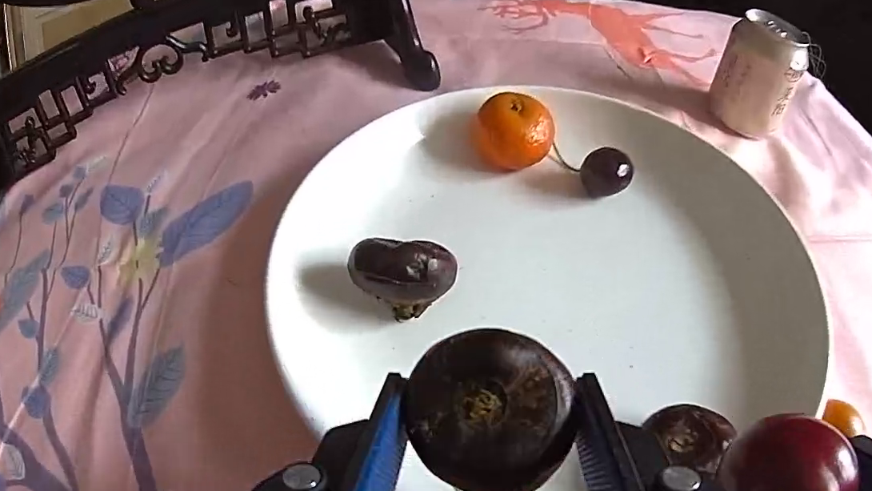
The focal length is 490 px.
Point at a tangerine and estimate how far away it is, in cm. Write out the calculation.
Pixel: (514, 131)
Opposite edges: (474, 143), (553, 117)
Size in pixels = √((553 − 474)² + (143 − 117)²) = 83 px
Actual size ≈ 4.6 cm
Distance = focal length × actual size / size in pixels = 490 × 4.6 / 83 = 27.2 cm
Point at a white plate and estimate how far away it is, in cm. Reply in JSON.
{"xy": [690, 303], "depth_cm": 22.9}
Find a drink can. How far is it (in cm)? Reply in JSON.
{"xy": [762, 83], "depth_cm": 30.5}
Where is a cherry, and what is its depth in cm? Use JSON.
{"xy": [607, 172], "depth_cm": 25.5}
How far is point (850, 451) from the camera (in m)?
0.095
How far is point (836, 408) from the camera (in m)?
0.170
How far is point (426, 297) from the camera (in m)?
0.193
